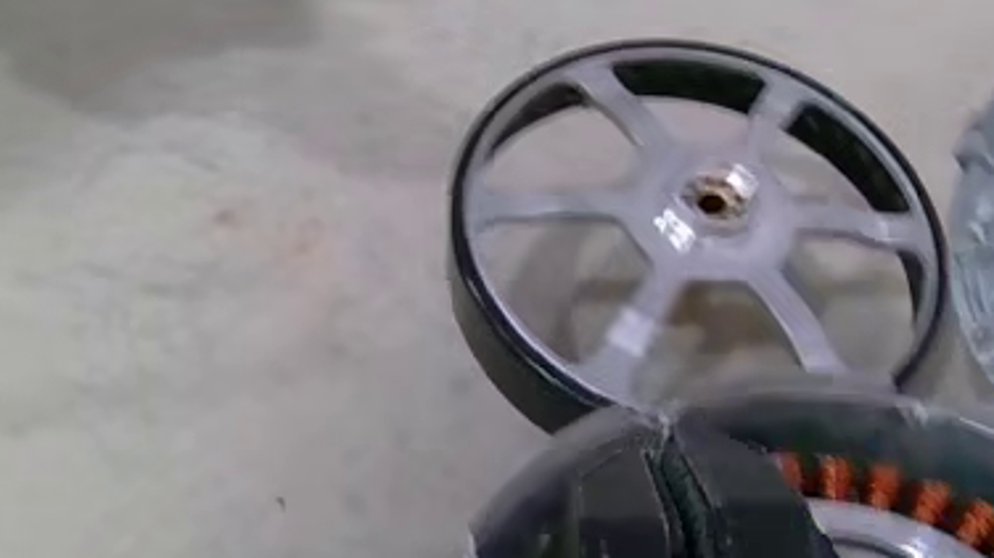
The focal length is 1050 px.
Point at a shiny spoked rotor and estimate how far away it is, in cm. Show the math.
Position in the image: (757, 202)
Opposite edges: (453, 252), (922, 191)
Size in the image = sqrt((922 - 453)^2 + (252 - 191)^2) = 473 px
Physical size ≈ 7.6 cm
Depth = focal length * physical size / size in the image = 1050 * 7.6 / 473 = 16.9 cm
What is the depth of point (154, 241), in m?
0.213
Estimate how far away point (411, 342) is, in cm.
19.4
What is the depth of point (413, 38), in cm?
24.9
